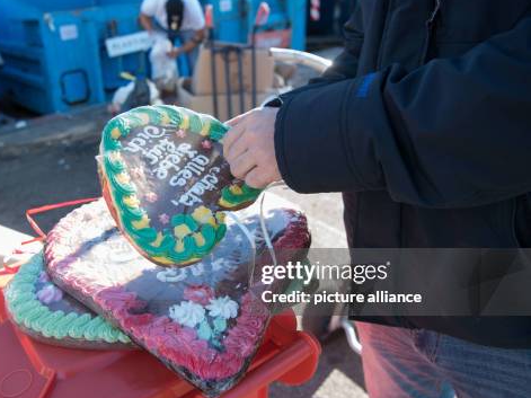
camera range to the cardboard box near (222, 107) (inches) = 189.4
